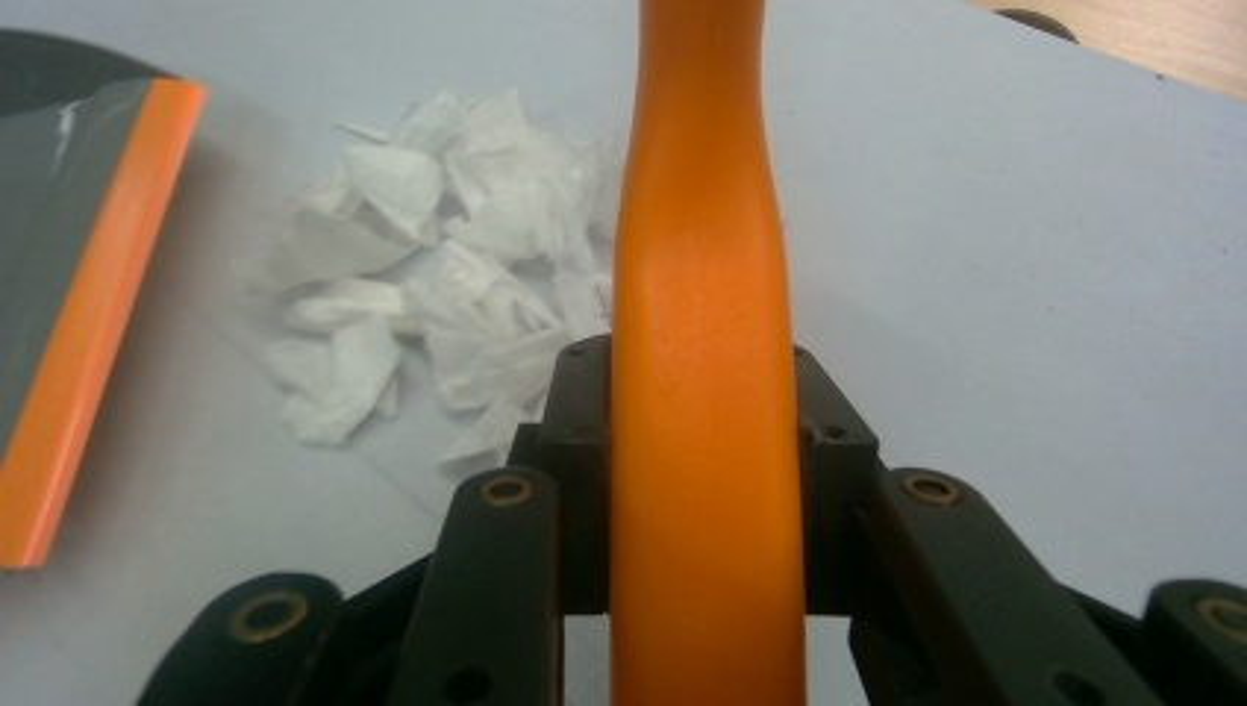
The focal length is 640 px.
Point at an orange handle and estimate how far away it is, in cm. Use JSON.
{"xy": [707, 583], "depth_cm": 7.2}
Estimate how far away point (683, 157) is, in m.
0.088
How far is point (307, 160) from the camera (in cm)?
25.6
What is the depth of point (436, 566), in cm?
6.0
